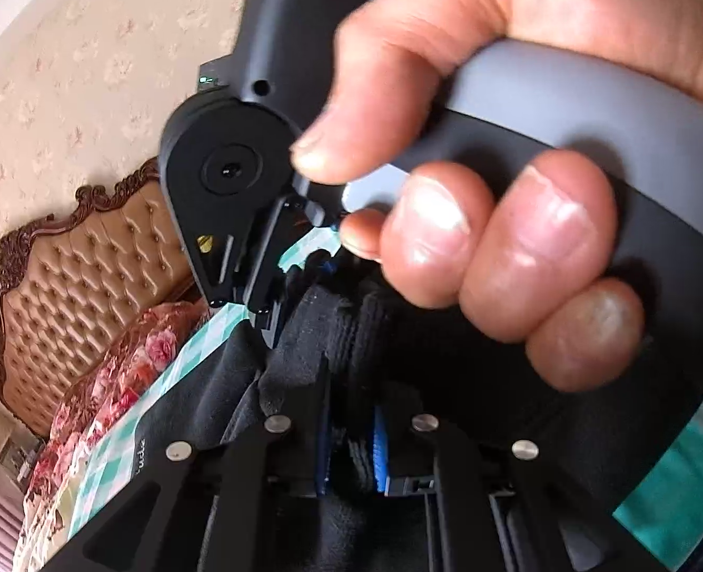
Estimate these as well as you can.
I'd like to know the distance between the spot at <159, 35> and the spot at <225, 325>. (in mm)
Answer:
About 1606 mm.
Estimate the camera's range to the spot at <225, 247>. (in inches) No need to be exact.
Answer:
About 5 in.
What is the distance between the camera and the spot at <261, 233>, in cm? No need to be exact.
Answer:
About 13 cm.
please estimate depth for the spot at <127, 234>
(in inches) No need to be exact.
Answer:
About 49 in.
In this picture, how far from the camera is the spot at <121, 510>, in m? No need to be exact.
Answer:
About 0.04 m.
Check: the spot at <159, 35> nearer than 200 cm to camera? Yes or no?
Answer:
Yes.
